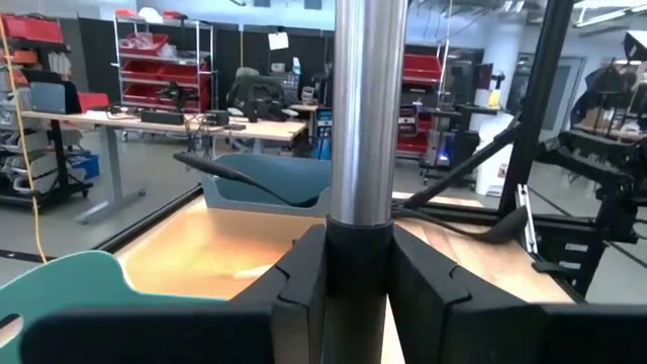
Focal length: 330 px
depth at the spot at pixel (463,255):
60.3 cm
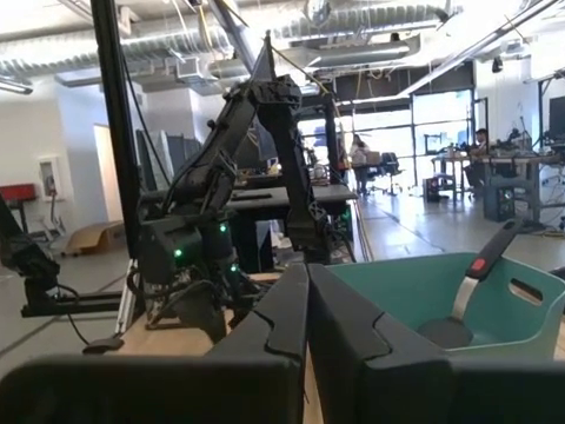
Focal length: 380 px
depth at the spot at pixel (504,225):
54.7 cm
